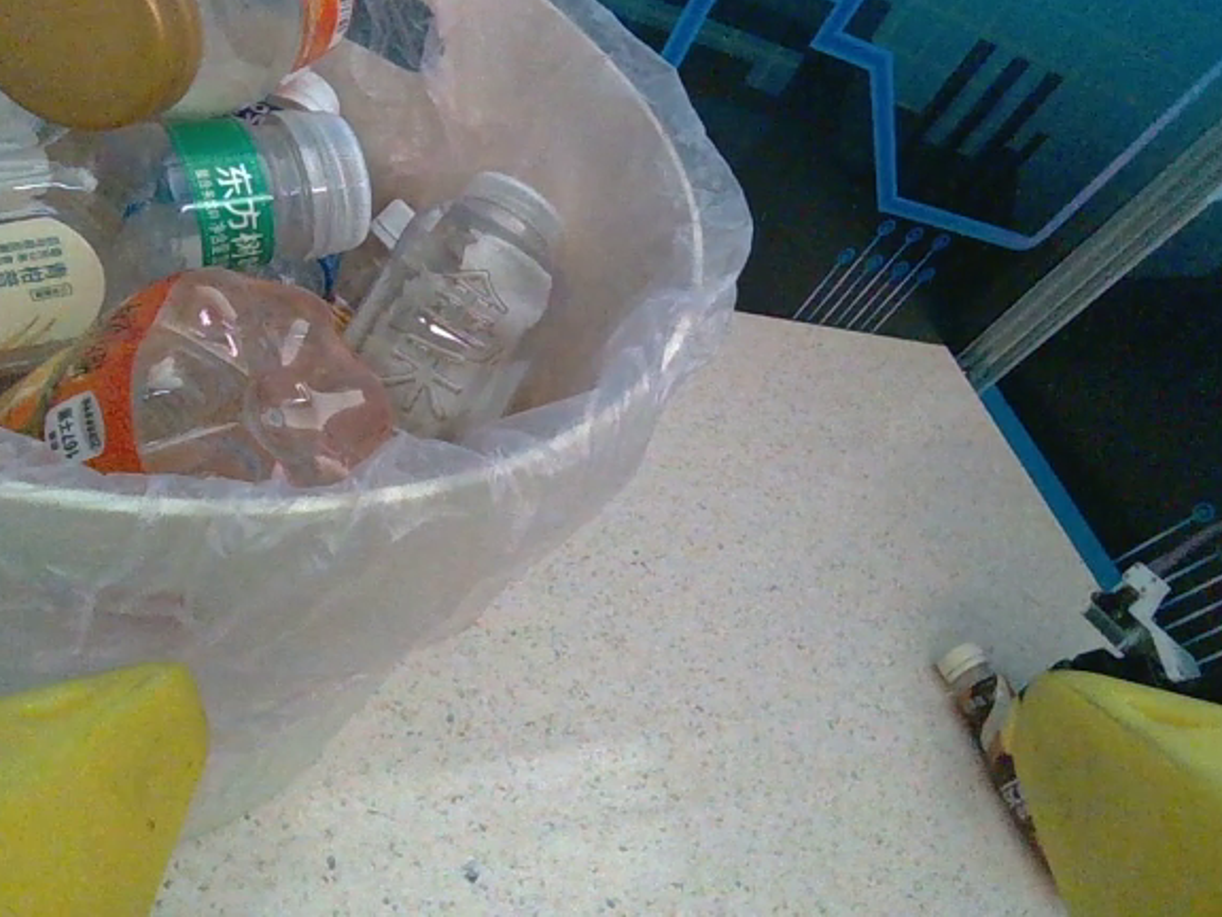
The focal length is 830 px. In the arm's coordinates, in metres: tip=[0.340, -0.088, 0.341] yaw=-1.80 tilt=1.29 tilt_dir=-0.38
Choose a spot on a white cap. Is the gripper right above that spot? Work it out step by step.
White cap: pixel (329, 147)
Where the gripper would land: below the picture
Gap right in the picture ≈ -0.060 m
Gap up in the picture ≈ 0.166 m
Picture right, in the arm's axes = (cos(yaw), sin(yaw)) = (cos(-1.80), sin(-1.80)) = (-0.227, -0.974)
Picture up, in the arm's axes = (-sin(yaw), cos(yaw)) = (0.974, -0.227)
Move = gap right * picture right + gap up * picture up = -0.060 * (-0.227, -0.974) + 0.166 * (0.974, -0.227) = (0.175, 0.021) m
Goal = tip + move = (0.340, -0.088) + (0.175, 0.021) = (0.515, -0.067) m
Length of the move = sqrt(0.175^2 + 0.021^2) = 0.176 m
Lined up (within 0.02 m)? 0.176 >= 0.02, so no
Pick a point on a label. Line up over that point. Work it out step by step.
Label: pixel (230, 206)
Where the gripper would land: below the picture
Gap right in the picture ≈ -0.077 m
Gap up in the picture ≈ 0.140 m
Picture right, in the arm's axes = (cos(yaw), sin(yaw)) = (cos(-1.80), sin(-1.80)) = (-0.227, -0.974)
Picture up, in the arm's axes = (-sin(yaw), cos(yaw)) = (0.974, -0.227)
Move = gap right * picture right + gap up * picture up = -0.077 * (-0.227, -0.974) + 0.140 * (0.974, -0.227) = (0.154, 0.043) m
Goal = tip + move = (0.340, -0.088) + (0.154, 0.043) = (0.494, -0.045) m
Length of the move = sqrt(0.154^2 + 0.043^2) = 0.160 m
Lined up before moving (within 0.02 m)? 0.160 >= 0.02, so no
